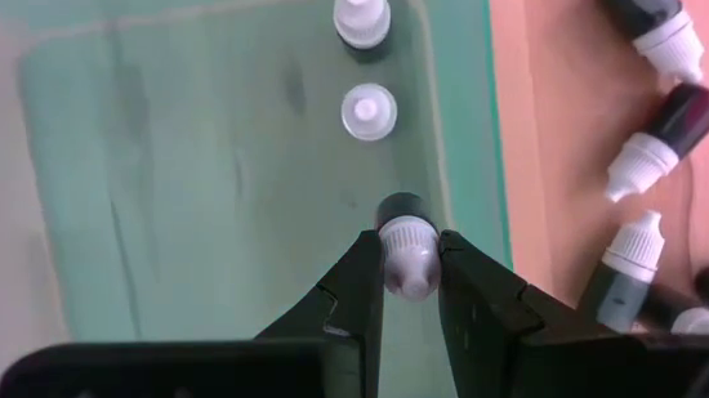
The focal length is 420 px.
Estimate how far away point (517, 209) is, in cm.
16.6
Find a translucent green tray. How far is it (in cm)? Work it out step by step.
Pixel: (214, 187)
Edge pixels: (33, 155), (495, 115)
Size in pixels = sqrt((495 - 33)^2 + (155 - 115)^2) = 464 px
True size ≈ 19.1 cm
Depth = focal length * true size / size in pixels = 420 * 19.1 / 464 = 17.3 cm
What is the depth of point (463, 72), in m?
0.16
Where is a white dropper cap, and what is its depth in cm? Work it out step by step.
Pixel: (360, 5)
Edge pixels: (334, 14), (389, 14)
Size in pixels = 389 - 334 = 55 px
True size ≈ 1.7 cm
Depth = focal length * true size / size in pixels = 420 * 1.7 / 55 = 13.0 cm
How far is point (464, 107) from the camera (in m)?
0.16
